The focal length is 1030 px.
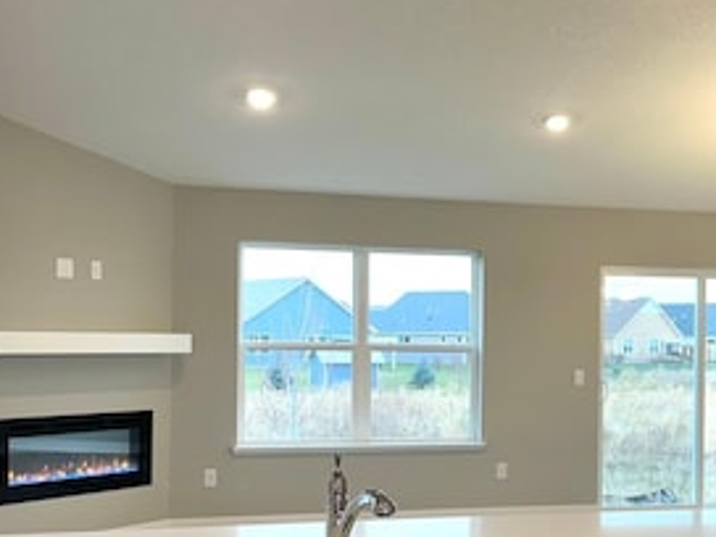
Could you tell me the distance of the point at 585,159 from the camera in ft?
22.2

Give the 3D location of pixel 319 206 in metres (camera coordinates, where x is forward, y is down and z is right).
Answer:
(7.42, -0.42, -0.24)

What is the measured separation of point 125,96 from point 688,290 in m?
4.32

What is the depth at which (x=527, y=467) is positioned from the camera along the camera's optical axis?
7.44m

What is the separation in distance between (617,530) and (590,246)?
5.29 metres

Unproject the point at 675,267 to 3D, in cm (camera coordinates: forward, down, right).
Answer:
(770, -2, 243)

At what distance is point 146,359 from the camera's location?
23.1 feet

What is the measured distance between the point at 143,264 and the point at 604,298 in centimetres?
327

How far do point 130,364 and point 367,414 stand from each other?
64.3 inches

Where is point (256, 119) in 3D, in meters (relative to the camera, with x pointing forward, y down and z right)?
(6.25, -0.84, -0.56)

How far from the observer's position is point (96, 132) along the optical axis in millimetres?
6408

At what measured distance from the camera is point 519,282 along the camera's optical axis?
24.7ft

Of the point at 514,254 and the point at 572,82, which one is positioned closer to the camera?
the point at 572,82

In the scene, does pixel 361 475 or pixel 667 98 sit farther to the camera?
pixel 361 475

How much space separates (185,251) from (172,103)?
1.49m

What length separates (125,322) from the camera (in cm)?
684

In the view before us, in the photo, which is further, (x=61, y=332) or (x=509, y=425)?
(x=509, y=425)

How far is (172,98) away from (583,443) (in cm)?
377

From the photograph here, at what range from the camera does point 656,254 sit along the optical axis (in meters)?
7.67

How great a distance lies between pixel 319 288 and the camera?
747 centimetres

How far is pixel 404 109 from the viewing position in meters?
6.05
